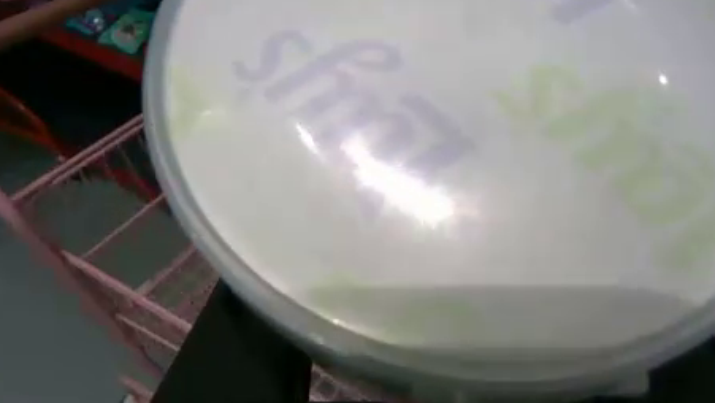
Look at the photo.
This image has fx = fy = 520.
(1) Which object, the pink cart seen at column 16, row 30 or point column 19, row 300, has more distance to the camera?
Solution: Point column 19, row 300
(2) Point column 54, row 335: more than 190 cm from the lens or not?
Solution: No
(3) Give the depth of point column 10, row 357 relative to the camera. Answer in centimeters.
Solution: 121 cm
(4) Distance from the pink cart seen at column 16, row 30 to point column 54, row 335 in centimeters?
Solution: 91 cm
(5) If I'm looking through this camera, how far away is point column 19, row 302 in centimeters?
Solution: 129 cm
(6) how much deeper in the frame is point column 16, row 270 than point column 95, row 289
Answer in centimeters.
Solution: 79 cm
